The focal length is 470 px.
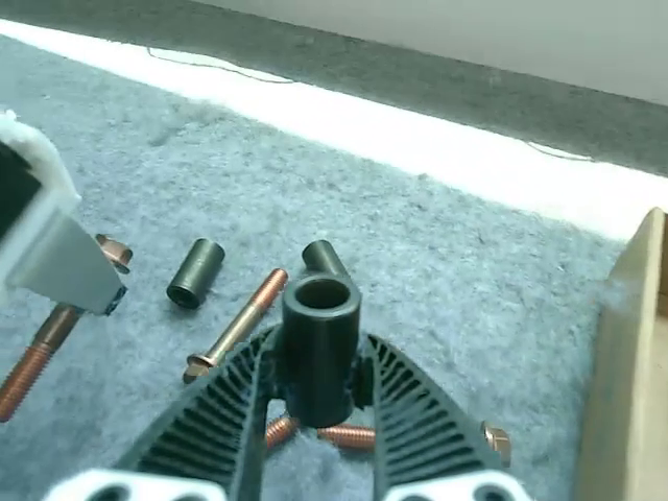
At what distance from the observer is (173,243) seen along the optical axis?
0.890 ft

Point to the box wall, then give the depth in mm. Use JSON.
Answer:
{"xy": [636, 366], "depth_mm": 162}

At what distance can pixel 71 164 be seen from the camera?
32.1cm

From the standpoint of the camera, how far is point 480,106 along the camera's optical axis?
376 millimetres

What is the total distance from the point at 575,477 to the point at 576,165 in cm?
21.7

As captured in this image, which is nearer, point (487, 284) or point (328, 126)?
point (487, 284)

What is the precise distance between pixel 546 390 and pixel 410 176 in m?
0.16

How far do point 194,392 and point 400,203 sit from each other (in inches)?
8.65

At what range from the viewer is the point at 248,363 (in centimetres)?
10.8

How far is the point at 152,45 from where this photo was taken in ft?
1.47

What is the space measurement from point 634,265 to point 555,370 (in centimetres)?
5.8

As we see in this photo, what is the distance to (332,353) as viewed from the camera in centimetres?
10.9

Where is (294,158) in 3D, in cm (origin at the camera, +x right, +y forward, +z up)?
(-3.6, 32.9, 6.5)

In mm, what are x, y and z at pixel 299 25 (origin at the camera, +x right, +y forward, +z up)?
(-48, 479, 229)

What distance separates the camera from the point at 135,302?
0.795 ft

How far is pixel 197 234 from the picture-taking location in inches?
10.88

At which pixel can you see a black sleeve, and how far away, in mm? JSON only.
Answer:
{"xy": [318, 313], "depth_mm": 105}

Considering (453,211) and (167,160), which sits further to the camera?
(167,160)

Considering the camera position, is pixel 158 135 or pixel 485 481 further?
pixel 158 135
